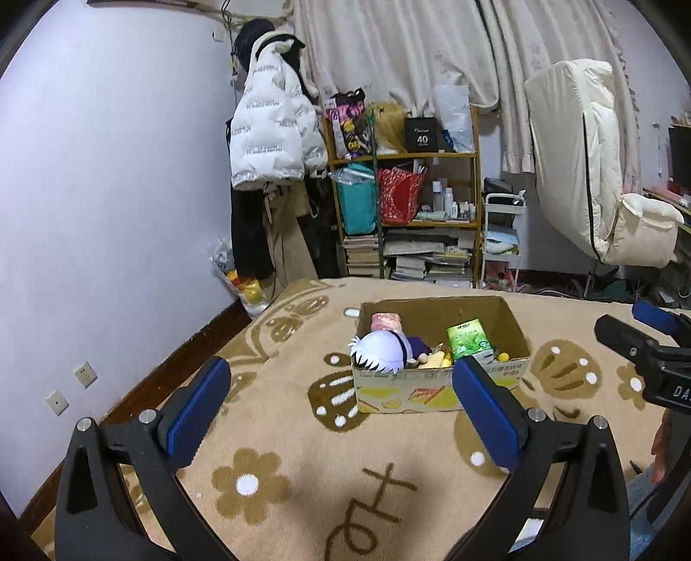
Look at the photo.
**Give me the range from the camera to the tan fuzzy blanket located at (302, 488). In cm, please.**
~25.9 cm

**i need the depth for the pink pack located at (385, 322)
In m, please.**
~0.408 m

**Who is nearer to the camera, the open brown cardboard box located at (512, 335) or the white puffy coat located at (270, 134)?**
the open brown cardboard box

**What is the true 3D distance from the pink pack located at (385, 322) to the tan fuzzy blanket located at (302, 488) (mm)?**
~274 mm

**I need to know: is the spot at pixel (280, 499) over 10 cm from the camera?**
yes

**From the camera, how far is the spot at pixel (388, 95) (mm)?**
~1092 mm

